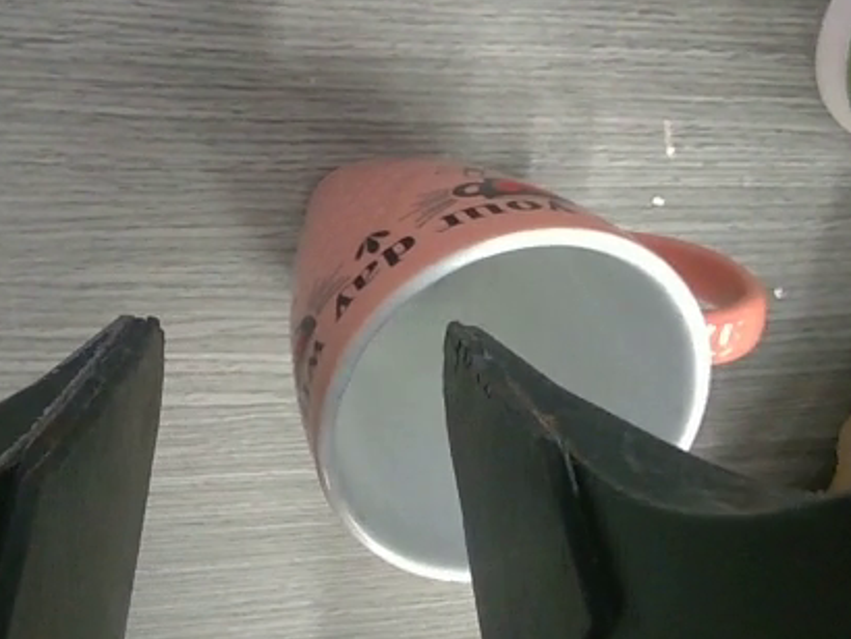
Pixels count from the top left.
distance, fingertips to the pink-handled mug at [580, 332] (cm):
6
